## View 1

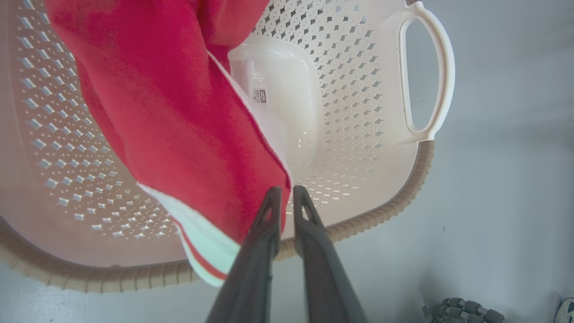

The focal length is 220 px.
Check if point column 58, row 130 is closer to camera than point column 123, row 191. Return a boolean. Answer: True
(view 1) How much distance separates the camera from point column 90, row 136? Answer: 183mm
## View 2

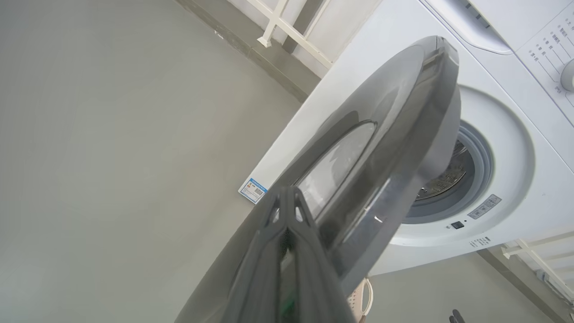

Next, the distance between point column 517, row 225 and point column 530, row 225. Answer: 25mm
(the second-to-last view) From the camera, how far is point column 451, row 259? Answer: 424mm
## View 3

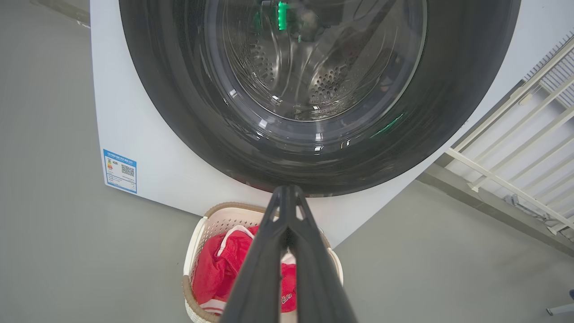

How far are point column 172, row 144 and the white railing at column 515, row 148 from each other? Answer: 1753mm
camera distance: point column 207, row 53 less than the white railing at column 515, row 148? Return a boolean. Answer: True
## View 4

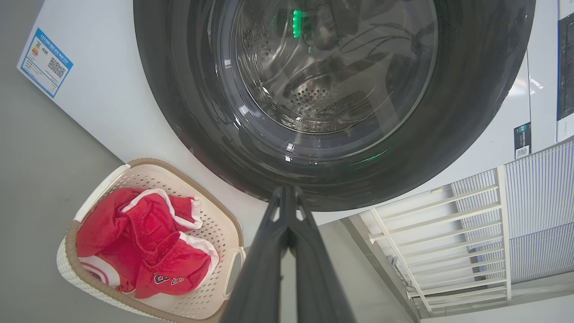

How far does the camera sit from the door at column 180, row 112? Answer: 357mm
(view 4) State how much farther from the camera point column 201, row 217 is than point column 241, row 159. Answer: 104mm
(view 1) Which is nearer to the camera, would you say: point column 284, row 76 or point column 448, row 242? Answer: Point column 284, row 76
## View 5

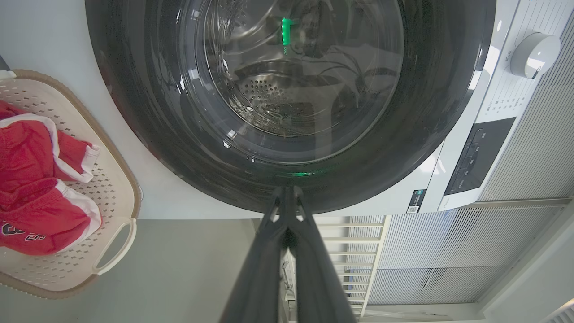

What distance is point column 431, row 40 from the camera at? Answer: 273mm
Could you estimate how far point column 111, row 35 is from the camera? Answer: 272mm
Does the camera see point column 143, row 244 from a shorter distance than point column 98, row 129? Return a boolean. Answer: False
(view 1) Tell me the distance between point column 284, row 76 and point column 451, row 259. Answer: 474mm
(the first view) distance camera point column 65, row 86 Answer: 163mm
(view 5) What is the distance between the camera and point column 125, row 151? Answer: 405mm
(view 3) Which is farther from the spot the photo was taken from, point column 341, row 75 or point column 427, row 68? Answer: Point column 341, row 75
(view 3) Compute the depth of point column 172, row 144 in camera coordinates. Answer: 432mm
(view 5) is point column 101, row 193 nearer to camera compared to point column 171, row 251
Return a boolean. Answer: True
